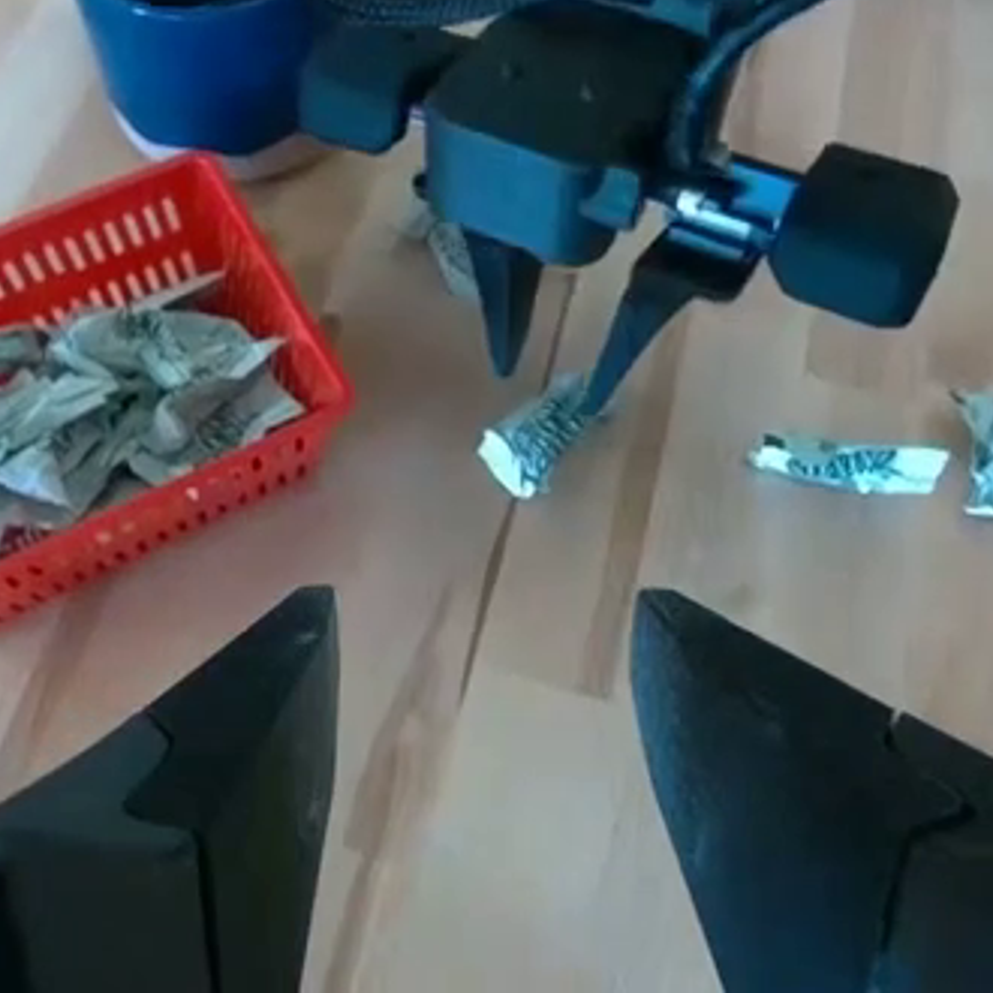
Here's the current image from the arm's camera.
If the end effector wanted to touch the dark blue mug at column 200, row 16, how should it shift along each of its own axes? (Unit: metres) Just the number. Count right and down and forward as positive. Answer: (-0.076, -0.083, 0.248)
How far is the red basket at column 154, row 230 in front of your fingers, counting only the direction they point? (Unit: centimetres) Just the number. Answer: 24.6
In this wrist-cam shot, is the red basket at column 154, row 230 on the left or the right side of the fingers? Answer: left
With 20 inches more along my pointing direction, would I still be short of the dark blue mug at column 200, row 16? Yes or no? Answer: No
